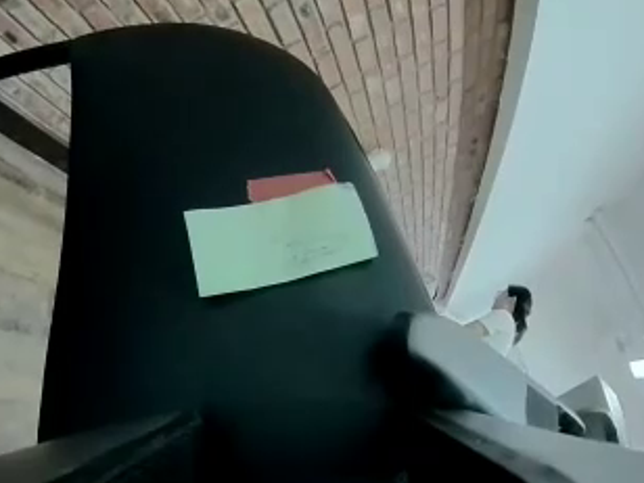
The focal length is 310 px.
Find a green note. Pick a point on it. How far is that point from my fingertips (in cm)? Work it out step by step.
Where the fingertips would meet: pixel (326, 406), depth ≈ 11.0 cm
Green note: pixel (283, 241), depth ≈ 12.2 cm
Ahead = object depth − fingertip depth = 12.2 − 11.0 = 1.2 cm
Right of the fingertips ≈ -1.6 cm
Down from the fingertips ≈ -6.1 cm
Total distance = √(ahead² + right² + down²) = √(1.2² + (-1.6)² + (-6.1)²) = 6.4 cm
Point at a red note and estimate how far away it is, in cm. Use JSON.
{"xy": [291, 182], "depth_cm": 13.9}
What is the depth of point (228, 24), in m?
0.601
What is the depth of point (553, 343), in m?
3.133
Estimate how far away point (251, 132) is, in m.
0.153
